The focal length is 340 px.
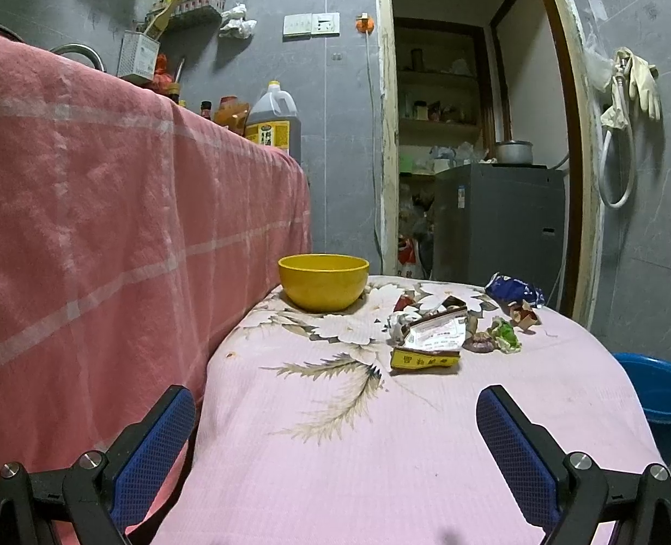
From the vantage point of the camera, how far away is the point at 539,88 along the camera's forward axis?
131.8 cm

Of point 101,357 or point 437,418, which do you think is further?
point 437,418

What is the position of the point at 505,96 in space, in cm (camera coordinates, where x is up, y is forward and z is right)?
(116.2, 175.7, 109.5)

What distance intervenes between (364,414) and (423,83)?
7.663 ft

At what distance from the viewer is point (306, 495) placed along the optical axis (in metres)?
0.15

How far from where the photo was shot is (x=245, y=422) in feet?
0.72

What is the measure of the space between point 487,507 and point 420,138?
228.7 cm

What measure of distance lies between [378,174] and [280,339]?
0.69 m

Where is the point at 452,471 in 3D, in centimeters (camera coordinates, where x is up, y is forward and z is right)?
(-11.9, 16.8, 7.2)

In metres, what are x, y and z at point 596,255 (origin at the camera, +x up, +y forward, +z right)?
(0.073, 0.876, 0.875)

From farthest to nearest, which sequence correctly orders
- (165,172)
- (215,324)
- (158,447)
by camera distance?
(215,324) > (165,172) > (158,447)

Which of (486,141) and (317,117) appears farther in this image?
(486,141)

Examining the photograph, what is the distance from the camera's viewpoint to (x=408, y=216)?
187.3cm

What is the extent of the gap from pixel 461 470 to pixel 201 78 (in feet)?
3.76

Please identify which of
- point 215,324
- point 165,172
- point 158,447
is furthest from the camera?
point 215,324

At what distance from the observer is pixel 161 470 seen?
75mm

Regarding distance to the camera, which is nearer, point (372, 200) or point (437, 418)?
point (437, 418)

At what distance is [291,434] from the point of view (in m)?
0.21

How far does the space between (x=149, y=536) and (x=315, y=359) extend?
215 mm

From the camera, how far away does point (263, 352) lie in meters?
0.32

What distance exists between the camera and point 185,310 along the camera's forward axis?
27.0cm

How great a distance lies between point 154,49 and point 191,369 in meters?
0.99

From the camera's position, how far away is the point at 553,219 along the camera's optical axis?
1.23 meters
